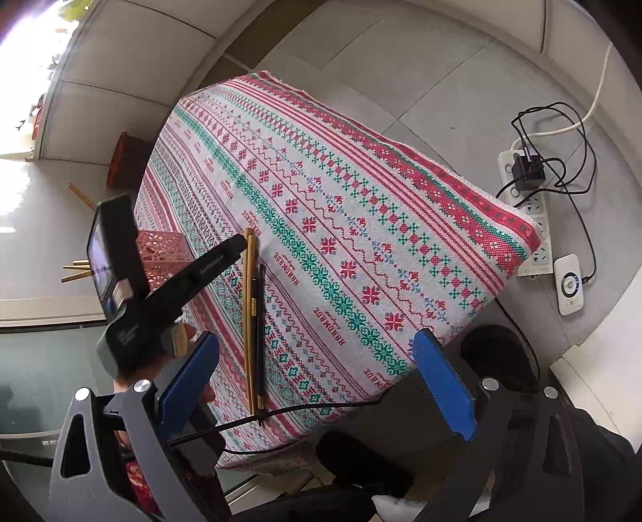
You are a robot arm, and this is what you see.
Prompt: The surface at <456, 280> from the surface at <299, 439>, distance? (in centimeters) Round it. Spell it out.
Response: Twenty-five centimetres.

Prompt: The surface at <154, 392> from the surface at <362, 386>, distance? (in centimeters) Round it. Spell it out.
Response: Eighteen centimetres.

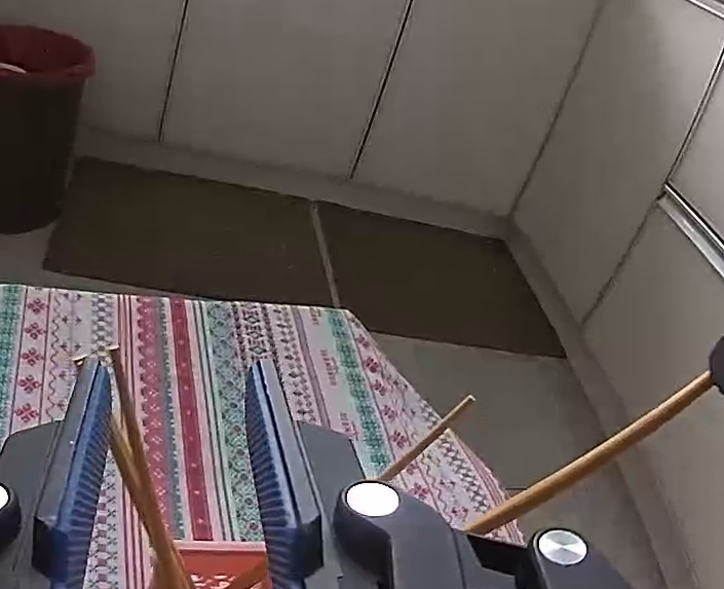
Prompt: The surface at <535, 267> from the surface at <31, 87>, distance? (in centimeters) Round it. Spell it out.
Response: One hundred six centimetres.

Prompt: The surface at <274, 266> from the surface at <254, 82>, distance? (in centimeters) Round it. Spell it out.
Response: Thirty-five centimetres.

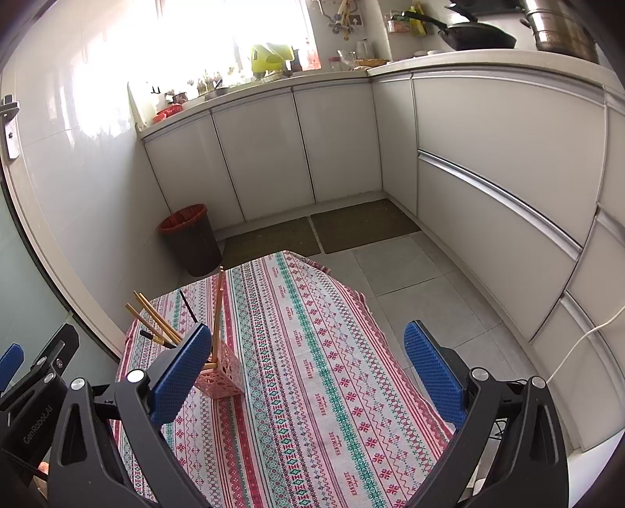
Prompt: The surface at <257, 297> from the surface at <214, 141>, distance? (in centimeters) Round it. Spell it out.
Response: Eighty-seven centimetres.

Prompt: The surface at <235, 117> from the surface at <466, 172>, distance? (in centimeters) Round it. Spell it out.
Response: One hundred centimetres.

